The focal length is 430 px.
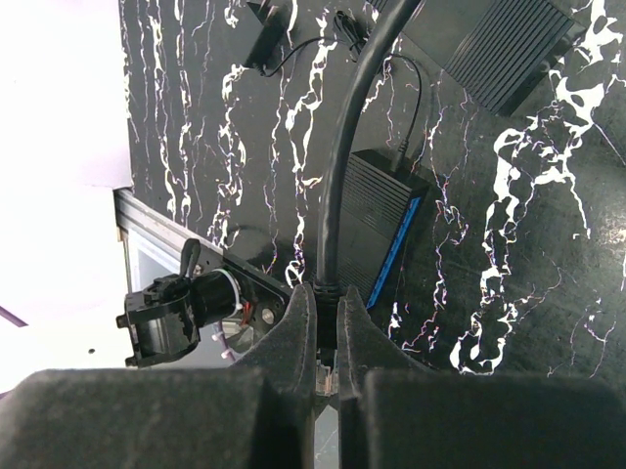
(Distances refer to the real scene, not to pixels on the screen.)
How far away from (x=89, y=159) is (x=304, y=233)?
1.408ft

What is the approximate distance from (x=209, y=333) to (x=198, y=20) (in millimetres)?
423

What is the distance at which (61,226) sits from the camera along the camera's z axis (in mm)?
695

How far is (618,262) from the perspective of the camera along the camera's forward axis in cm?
26.0

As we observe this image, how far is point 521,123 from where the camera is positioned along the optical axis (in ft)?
0.925

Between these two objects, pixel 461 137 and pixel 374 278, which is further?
pixel 374 278

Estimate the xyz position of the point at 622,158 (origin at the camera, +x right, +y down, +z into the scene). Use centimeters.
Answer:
(18.9, -4.6, 24.7)

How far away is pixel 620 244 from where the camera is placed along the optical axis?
0.257 m

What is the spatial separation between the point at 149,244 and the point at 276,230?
1.064 ft

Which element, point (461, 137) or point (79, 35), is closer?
point (461, 137)

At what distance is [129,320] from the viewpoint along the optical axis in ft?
1.424

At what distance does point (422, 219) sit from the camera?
0.352 metres

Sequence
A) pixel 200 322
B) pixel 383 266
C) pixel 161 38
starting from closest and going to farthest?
1. pixel 383 266
2. pixel 200 322
3. pixel 161 38

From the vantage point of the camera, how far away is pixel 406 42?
0.326 meters

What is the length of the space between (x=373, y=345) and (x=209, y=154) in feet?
1.592

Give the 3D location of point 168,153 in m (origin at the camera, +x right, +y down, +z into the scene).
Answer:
(-0.201, -0.113, 0.605)

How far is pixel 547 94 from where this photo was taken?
0.267 m

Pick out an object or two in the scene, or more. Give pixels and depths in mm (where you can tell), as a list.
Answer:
- switch (375, 230): 356 mm
- black cable (347, 127)
